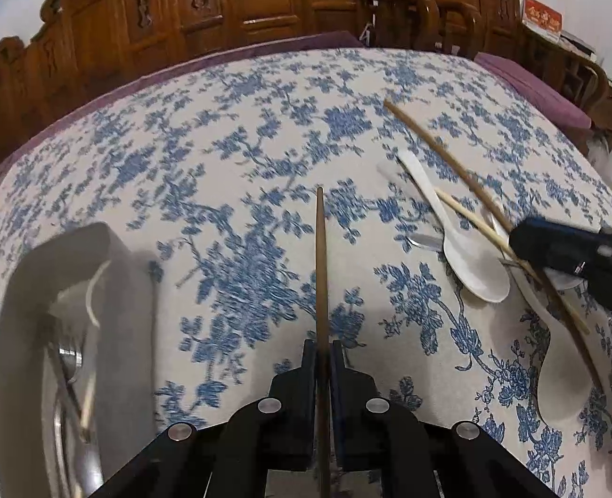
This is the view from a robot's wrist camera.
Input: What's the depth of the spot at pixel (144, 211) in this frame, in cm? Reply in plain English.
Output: The spot at pixel (144, 211) sits 22.1 cm from the camera.
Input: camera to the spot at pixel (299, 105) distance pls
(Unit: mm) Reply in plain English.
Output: In camera coordinates, the spot at pixel (299, 105) has a depth of 300 mm.
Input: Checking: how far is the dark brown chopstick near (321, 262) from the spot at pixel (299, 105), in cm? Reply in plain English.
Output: A string stretched from the dark brown chopstick near (321, 262) to the spot at pixel (299, 105) would measure 21.2 cm.
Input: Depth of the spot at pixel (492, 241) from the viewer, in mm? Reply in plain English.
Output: The depth of the spot at pixel (492, 241) is 181 mm.
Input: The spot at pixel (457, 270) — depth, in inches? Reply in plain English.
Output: The camera sees the spot at pixel (457, 270) at a depth of 6.4 in.
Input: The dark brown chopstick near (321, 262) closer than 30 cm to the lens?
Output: Yep.
